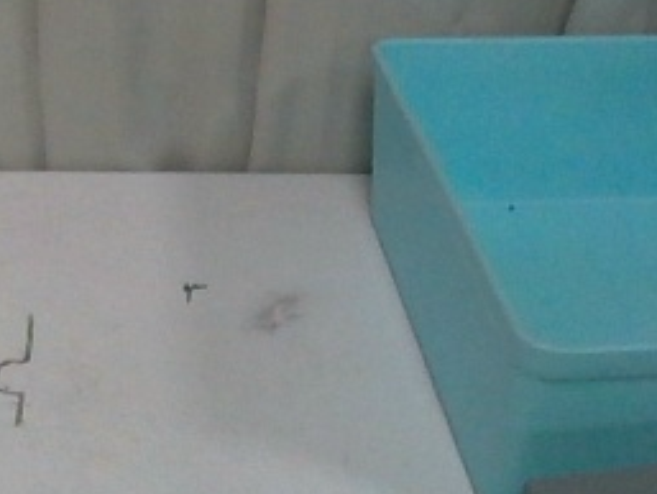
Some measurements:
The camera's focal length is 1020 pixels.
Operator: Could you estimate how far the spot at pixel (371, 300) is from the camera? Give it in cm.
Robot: ~52.5 centimetres.
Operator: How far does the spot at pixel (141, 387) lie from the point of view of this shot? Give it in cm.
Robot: ~45.9 centimetres.
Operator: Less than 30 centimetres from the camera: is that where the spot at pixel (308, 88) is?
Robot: No.
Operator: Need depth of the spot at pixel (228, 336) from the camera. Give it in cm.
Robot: ~49.3 centimetres.
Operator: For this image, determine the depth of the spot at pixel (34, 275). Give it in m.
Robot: ~0.511 metres.
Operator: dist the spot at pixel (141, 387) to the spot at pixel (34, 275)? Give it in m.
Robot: ~0.097 metres.
